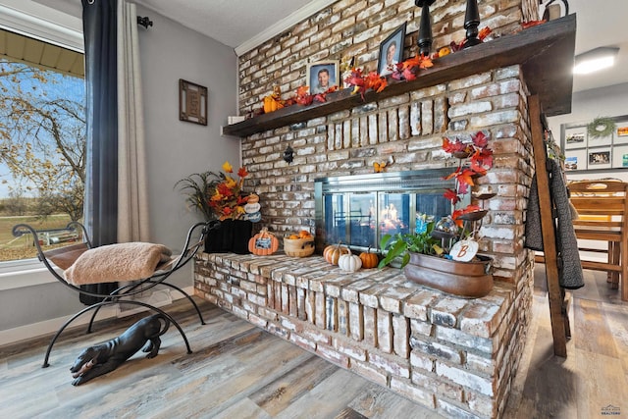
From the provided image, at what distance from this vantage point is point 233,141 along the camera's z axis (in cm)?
306

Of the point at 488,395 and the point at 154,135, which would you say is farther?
the point at 154,135

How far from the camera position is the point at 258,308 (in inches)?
77.4

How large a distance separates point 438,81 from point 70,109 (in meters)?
2.68

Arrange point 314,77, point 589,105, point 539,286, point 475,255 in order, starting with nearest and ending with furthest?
point 475,255, point 314,77, point 539,286, point 589,105

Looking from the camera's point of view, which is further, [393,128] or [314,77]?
[314,77]

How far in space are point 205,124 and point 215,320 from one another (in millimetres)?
1895

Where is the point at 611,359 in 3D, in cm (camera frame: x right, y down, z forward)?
(168, 84, 156)

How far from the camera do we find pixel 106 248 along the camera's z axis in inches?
63.9

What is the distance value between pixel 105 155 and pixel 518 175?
270 cm

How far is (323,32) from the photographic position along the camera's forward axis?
7.61ft

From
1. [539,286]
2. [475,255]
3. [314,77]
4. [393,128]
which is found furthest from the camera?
[539,286]

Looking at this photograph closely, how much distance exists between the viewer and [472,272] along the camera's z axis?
123cm

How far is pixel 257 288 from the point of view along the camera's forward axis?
1.96m

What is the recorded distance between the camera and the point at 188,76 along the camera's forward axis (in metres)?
2.71

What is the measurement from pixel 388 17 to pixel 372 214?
4.51 feet

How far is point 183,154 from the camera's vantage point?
2.68m

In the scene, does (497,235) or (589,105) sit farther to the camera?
(589,105)

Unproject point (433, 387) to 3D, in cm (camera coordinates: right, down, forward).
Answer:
(50, 74, 117)

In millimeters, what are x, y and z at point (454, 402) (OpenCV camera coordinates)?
(564, 774, 1113)

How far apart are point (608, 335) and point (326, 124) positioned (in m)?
2.45

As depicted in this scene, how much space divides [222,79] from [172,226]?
1.63 meters

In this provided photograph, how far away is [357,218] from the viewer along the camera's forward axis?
214cm
